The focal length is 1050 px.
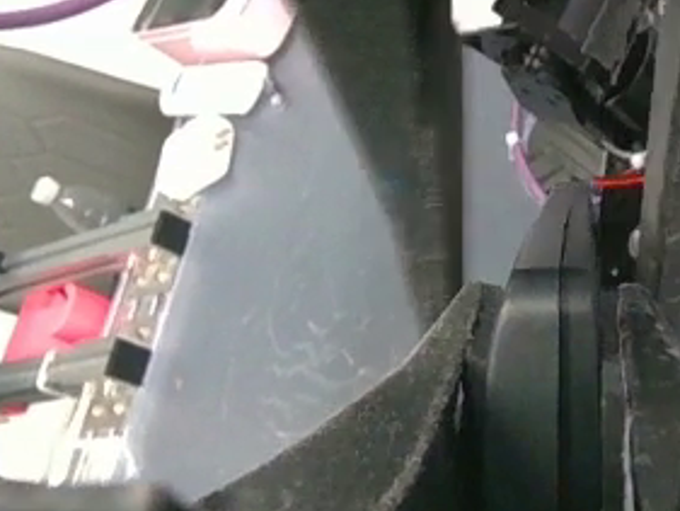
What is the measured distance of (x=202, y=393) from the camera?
2.585 ft

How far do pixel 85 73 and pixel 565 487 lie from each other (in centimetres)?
168.8

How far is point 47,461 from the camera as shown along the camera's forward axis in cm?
91.6

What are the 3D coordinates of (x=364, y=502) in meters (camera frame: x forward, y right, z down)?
(0.075, 0.002, 0.017)

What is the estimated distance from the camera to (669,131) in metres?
0.153

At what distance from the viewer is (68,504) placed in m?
0.037

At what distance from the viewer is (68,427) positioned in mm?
892

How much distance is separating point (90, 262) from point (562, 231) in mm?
864

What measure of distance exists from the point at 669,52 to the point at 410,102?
1.63 inches

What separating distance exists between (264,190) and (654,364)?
2.436 feet

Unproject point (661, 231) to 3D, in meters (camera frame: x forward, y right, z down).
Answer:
(0.164, 0.052, -0.004)

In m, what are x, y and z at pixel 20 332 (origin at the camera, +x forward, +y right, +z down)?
(1.016, -0.266, 0.065)

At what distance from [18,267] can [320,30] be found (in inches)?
38.05

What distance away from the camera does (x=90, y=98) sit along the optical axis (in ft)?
5.609

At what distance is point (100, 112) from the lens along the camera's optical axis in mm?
1707

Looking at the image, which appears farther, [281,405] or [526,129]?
[281,405]

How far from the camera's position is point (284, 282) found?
0.767 meters

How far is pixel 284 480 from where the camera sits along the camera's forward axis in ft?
0.274

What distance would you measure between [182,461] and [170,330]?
0.403 ft
